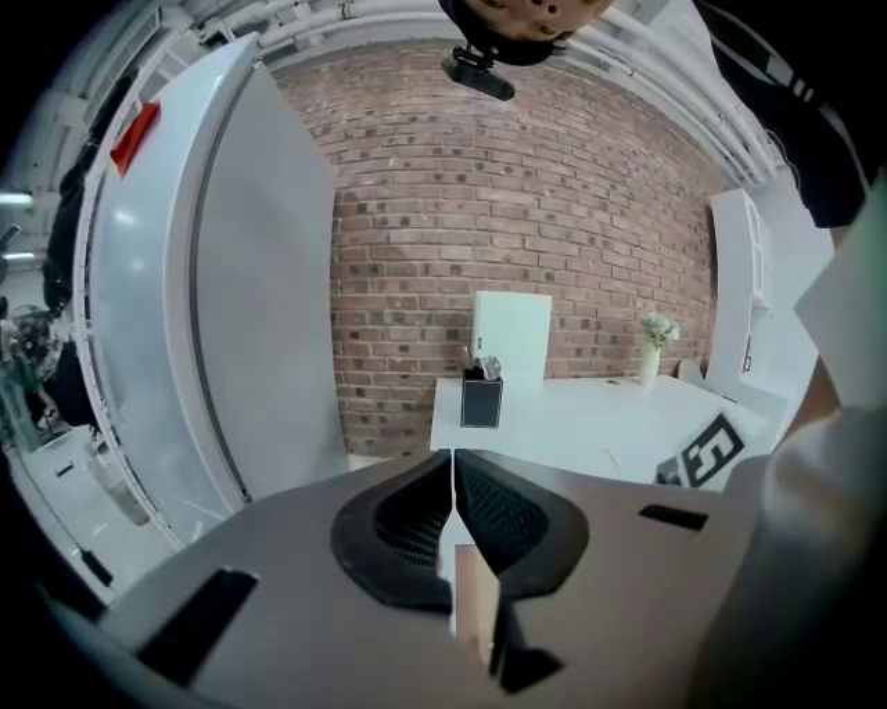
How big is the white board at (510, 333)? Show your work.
Physical size ≈ 30.1 cm
Edge pixels: (507, 392), (513, 292)
Size in pixels = √((513 - 507)² + (392 - 292)²) = 100 px
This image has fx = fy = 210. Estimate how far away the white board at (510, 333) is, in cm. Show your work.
Distance from the camera = focal length · physical size / size in pixels = 210 · 30.1 / 100 = 63.2 cm
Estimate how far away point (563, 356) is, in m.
0.741
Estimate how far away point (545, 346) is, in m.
0.604
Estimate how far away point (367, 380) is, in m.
0.749
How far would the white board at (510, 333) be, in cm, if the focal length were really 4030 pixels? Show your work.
Distance from the camera = focal length · physical size / size in pixels = 4030 · 30.1 / 100 = 1213.0 cm
